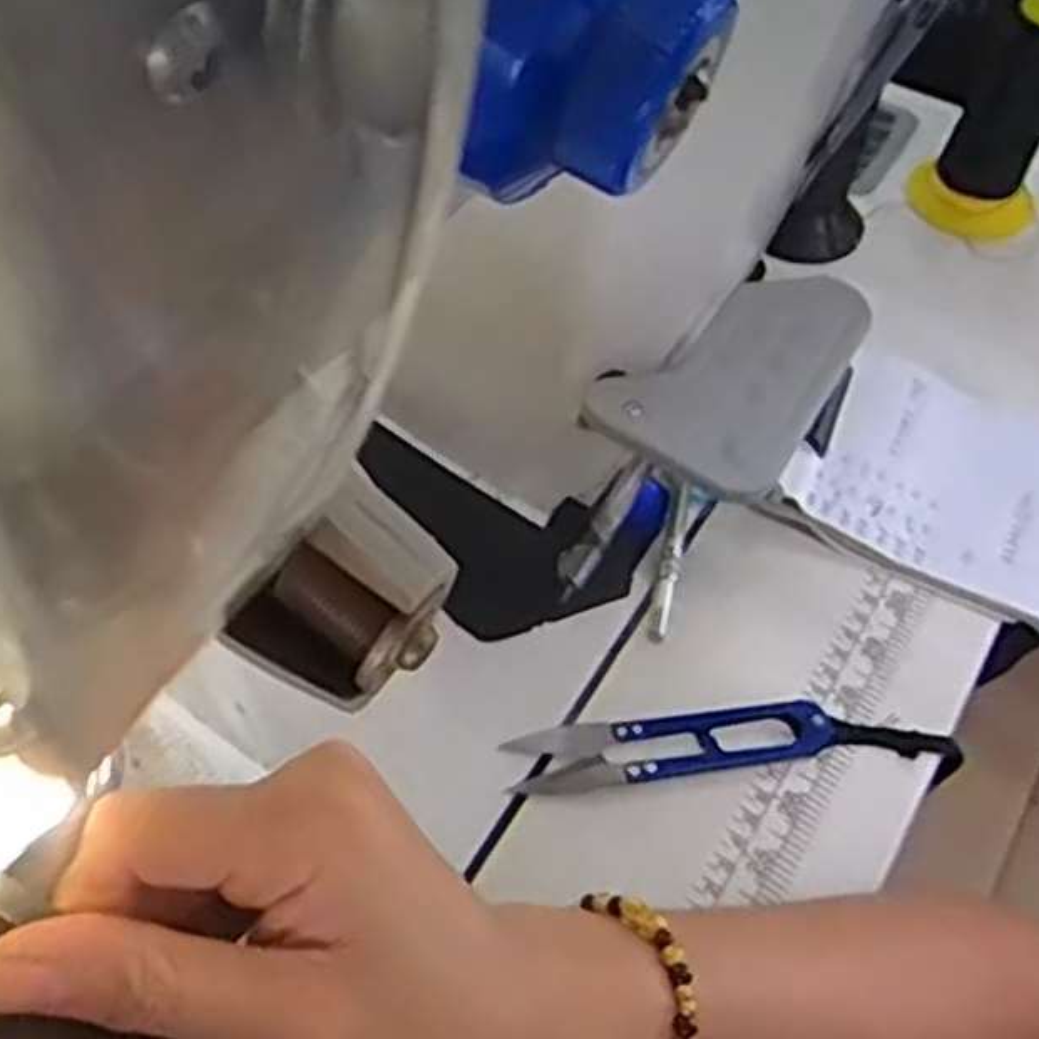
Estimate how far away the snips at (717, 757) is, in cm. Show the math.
Endpoints: (507, 751), (950, 737)
Actual span ≈ 16.3 cm
Span in pixels = √((950 − 507)² + (751 − 737)²) = 443 px
Focal length ≈ 1180 px
Depth = focal length × actual span / span in pixels = 1180 × 16.3 / 443 = 43.4 cm
